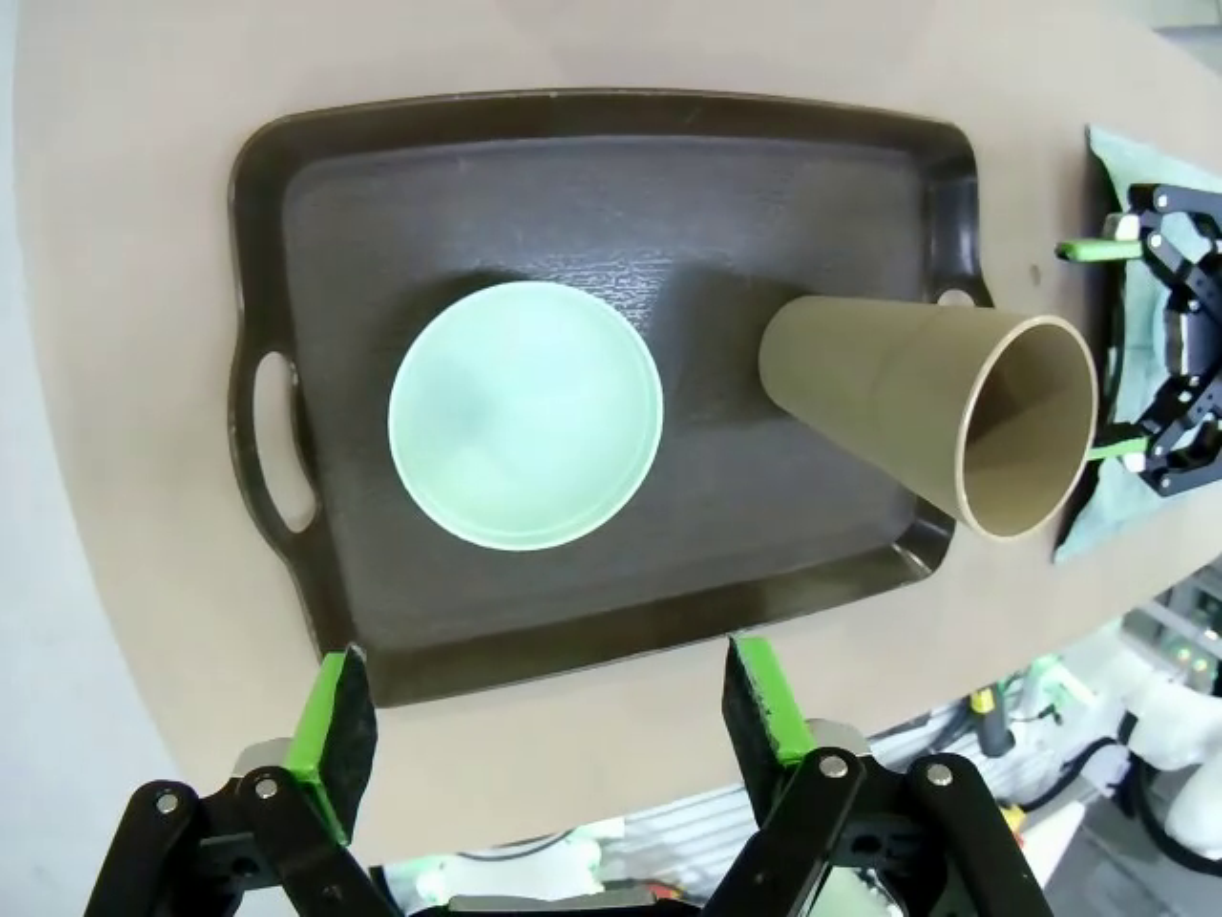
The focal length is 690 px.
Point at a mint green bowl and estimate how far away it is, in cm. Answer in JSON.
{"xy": [524, 421], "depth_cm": 31.3}
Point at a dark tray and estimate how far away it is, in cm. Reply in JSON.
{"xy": [697, 209], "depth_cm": 32.8}
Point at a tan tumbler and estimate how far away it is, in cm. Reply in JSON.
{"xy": [969, 402], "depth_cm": 20.8}
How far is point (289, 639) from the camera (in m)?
0.339
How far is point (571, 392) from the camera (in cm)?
31.1
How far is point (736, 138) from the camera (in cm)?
32.1
